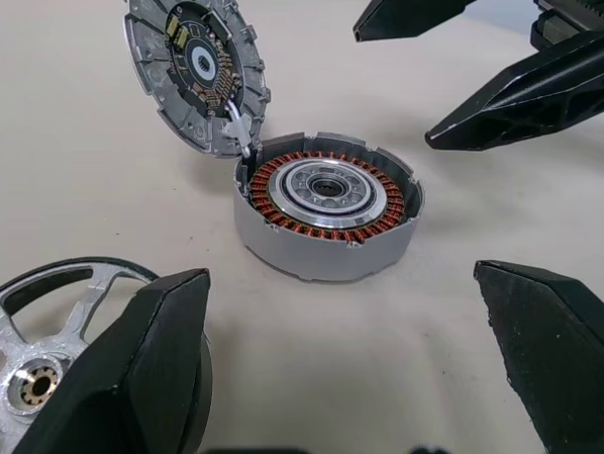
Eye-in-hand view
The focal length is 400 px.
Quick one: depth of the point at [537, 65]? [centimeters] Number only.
12.1
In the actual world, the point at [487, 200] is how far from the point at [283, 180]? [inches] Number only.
4.7
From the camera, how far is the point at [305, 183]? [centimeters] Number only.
18.0
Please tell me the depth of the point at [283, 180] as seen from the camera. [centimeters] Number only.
18.1
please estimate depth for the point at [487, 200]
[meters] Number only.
0.222
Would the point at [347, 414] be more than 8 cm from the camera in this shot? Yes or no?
Yes
